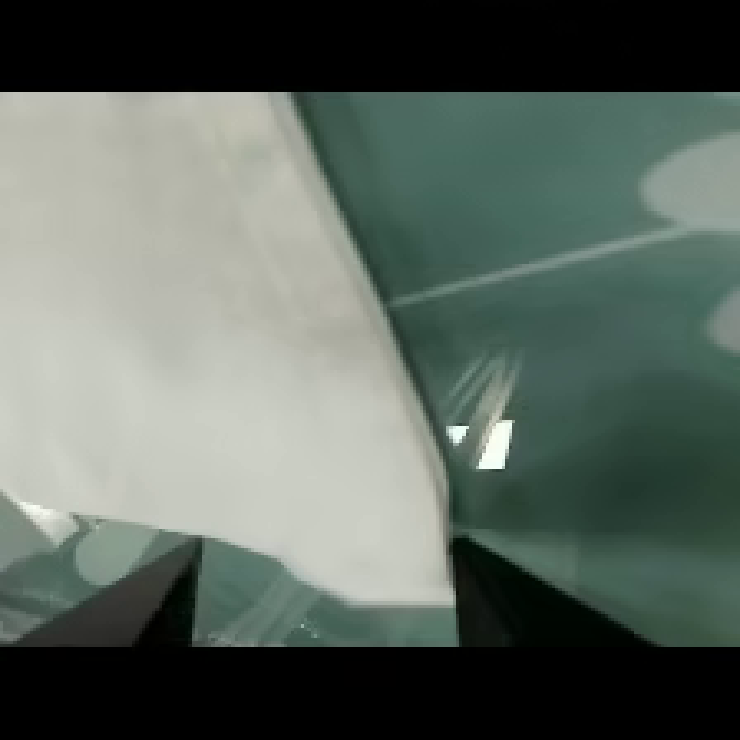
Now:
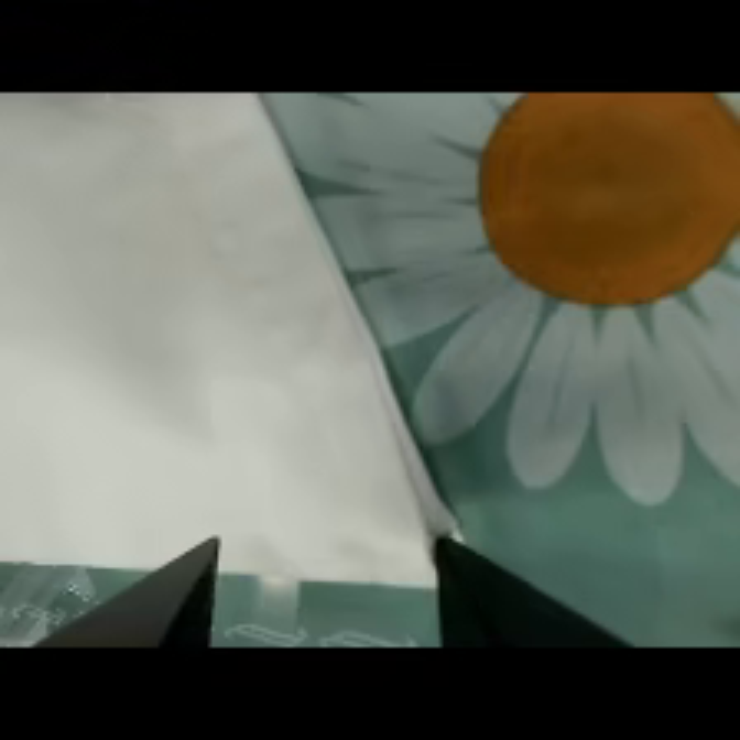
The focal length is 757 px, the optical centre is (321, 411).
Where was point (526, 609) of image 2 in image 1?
on the gripper
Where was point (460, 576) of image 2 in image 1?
on the gripper
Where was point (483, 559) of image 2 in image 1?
on the gripper
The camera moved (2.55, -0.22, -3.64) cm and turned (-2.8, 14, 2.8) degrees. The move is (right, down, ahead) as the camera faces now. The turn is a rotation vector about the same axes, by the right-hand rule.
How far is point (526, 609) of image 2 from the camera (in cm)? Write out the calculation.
Same point in image 1: it moves with the camera, so can't triangulate
Depth ≈ 14.7 cm
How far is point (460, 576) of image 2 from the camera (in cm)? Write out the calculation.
Same point in image 1: it moves with the camera, so can't triangulate
Depth ≈ 17.0 cm
